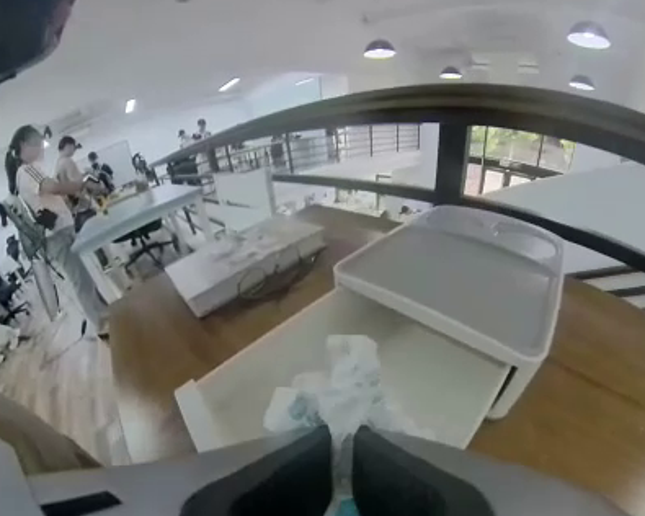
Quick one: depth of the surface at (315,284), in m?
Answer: Approximately 0.407 meters
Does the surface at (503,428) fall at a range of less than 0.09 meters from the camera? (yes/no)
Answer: No
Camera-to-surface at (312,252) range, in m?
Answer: Approximately 0.497 meters
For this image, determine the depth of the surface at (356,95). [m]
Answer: Approximately 0.560 meters
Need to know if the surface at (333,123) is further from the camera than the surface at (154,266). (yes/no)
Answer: No
